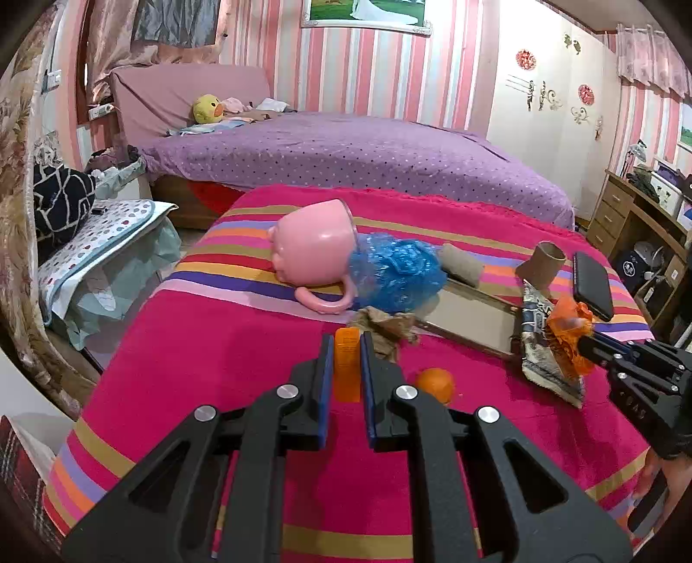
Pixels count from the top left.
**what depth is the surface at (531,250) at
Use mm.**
339 millimeters

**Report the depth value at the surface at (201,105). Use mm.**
1288 millimeters

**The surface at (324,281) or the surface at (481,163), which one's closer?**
the surface at (324,281)

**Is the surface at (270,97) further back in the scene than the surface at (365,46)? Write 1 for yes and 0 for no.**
1

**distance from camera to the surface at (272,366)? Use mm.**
184 millimeters

